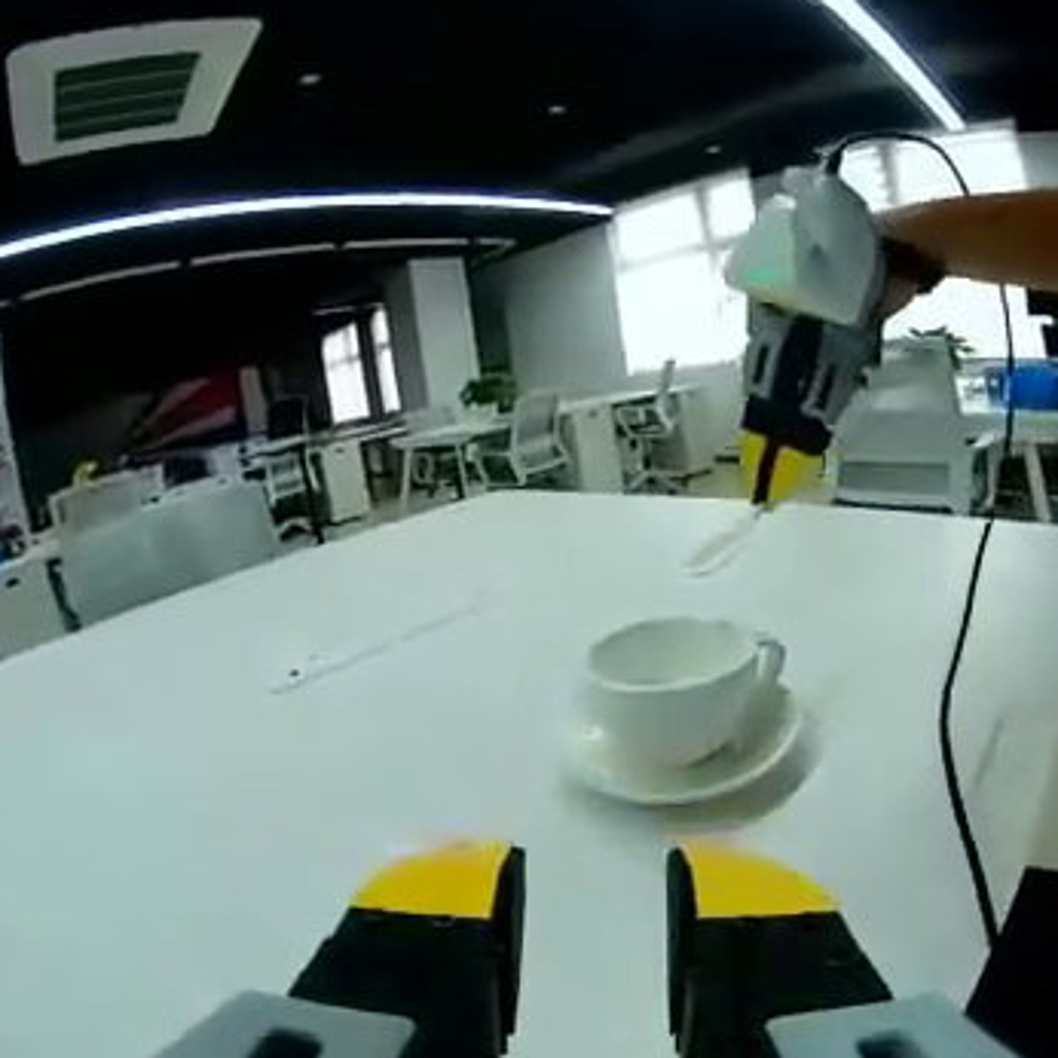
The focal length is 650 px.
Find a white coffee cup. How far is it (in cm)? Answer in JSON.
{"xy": [668, 689], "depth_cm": 32.2}
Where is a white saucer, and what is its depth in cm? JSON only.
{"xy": [634, 781], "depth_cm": 34.6}
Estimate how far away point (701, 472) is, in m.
5.231
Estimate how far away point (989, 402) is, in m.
1.874
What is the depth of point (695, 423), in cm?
523.7
